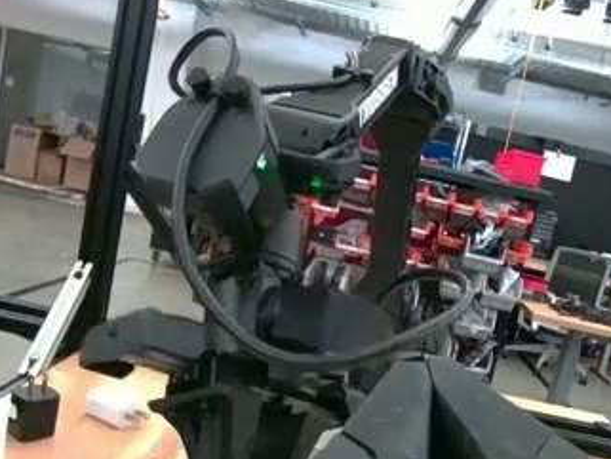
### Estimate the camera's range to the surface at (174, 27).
Approx. 4.96 meters.

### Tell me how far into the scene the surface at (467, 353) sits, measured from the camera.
Approx. 2.24 meters.

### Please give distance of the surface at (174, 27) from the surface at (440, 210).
Approx. 3.44 meters.

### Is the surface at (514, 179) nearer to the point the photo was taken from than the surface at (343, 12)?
Yes.

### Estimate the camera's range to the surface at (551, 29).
Approx. 4.34 meters.

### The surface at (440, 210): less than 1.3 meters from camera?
No.

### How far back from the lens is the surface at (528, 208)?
Approx. 2.24 meters.

